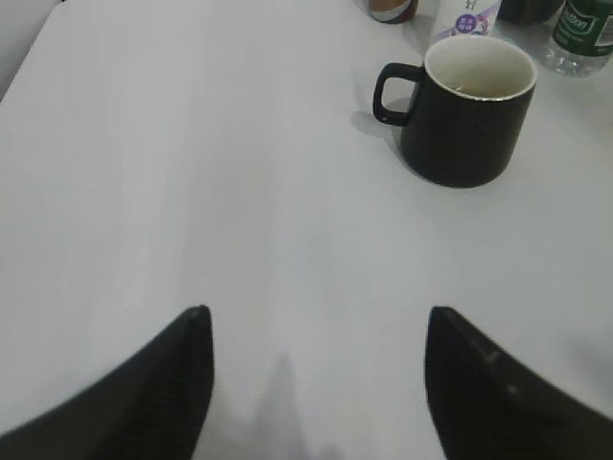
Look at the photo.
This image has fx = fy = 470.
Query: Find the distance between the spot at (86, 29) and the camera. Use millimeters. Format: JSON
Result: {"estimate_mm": 532}
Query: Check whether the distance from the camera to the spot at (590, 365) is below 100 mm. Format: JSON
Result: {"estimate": false}
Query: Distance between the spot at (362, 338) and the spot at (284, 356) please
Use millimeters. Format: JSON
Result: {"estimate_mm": 50}
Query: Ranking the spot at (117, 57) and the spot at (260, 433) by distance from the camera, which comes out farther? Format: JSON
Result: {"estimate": "spot at (117, 57)"}
